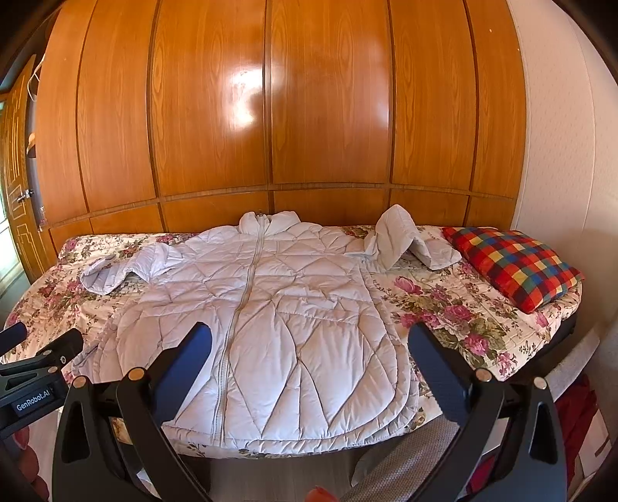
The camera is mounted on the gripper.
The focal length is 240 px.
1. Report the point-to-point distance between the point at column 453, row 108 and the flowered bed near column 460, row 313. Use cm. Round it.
approximately 74 cm
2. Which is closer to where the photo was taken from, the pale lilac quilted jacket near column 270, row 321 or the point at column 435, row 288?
the pale lilac quilted jacket near column 270, row 321
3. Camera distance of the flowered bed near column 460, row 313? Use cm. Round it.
approximately 40 cm
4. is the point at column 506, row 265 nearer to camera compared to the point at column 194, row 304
nope
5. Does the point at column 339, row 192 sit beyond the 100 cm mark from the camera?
nope
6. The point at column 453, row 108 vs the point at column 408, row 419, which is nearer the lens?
the point at column 408, row 419
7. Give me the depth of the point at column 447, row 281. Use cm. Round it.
approximately 50 cm
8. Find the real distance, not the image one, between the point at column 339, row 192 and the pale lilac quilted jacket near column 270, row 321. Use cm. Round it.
approximately 55 cm
